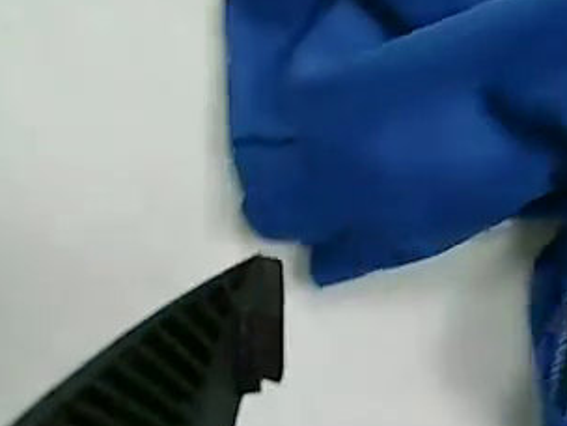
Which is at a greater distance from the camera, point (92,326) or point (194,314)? Point (92,326)
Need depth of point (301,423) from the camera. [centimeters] 31.7 cm
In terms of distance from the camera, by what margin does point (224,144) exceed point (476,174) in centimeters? 6.5 cm
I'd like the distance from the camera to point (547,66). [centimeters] 25.2 cm
